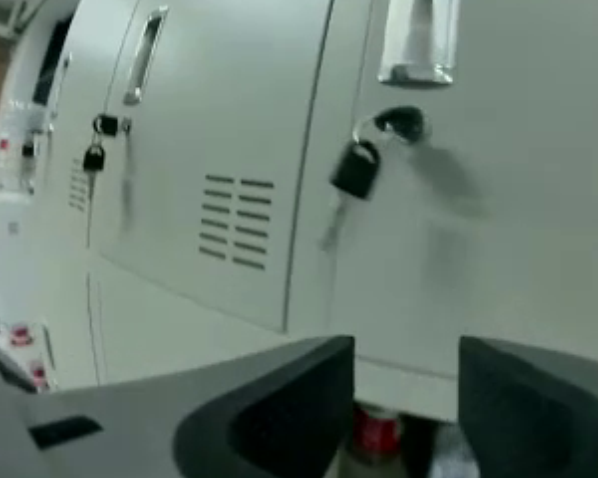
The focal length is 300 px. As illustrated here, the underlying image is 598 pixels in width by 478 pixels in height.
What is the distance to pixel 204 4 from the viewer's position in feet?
0.749

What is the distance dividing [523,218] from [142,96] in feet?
1.088

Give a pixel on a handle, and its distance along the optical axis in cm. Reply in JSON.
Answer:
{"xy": [425, 14], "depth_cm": 12.5}

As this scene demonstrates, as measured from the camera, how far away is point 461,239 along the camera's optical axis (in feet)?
0.417

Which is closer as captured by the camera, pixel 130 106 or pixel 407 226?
pixel 407 226

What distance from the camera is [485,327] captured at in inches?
4.88

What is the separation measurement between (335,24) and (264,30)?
0.059m

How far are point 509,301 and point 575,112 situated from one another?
9.8 cm

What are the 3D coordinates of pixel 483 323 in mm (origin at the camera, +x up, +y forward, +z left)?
(-44, 124, -85)

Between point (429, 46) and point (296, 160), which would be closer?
point (429, 46)

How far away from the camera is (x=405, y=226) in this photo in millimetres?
143

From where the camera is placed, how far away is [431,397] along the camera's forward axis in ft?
0.486

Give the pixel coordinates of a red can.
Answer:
[375, 439]

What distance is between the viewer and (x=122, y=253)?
296mm

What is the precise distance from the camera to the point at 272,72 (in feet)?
0.608

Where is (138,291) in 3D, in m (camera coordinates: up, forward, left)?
(-0.050, 0.282, 0.148)

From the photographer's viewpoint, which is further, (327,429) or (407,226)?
(407,226)

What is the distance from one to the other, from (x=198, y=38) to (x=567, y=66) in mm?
273

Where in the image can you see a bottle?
[449, 473]

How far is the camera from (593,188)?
0.089 meters
